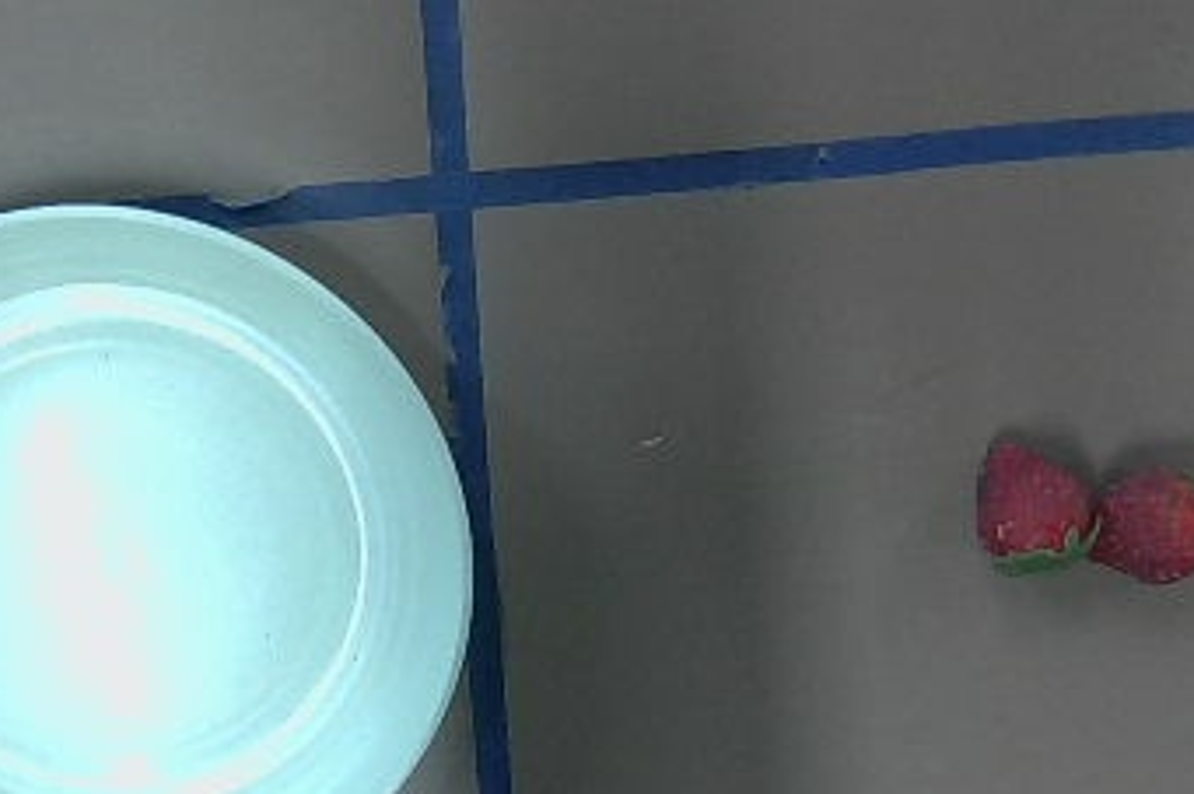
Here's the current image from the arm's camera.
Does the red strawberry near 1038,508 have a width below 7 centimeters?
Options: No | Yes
Yes
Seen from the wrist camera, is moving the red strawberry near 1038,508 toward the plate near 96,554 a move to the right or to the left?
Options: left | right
left
